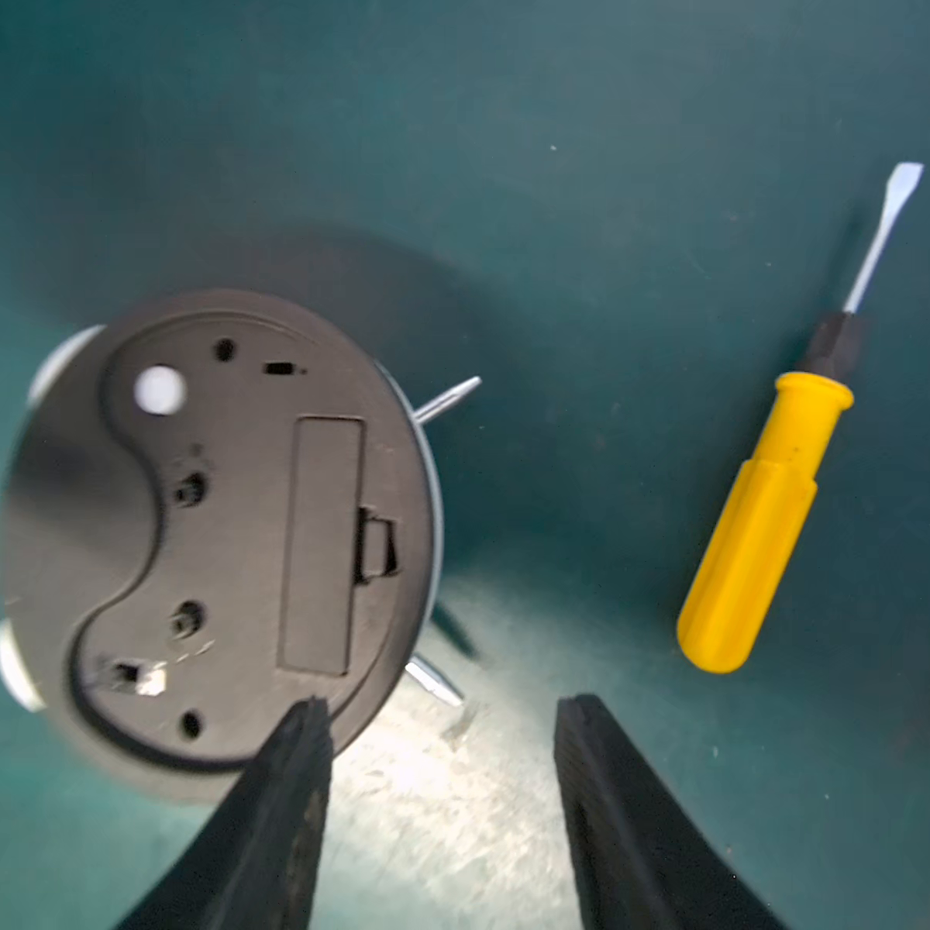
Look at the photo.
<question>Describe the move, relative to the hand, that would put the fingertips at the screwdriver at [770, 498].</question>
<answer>right: 9.4 cm, then up: 0.9 cm, then forward: 6.2 cm</answer>
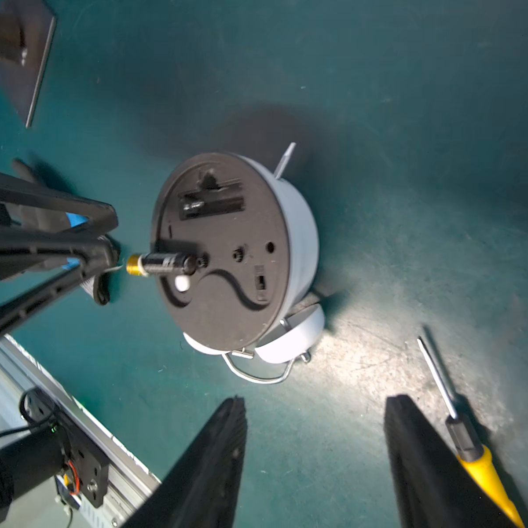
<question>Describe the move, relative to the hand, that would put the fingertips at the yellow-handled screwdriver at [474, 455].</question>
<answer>right: 9.3 cm, then down: 8.3 cm, then forward: 4.0 cm</answer>
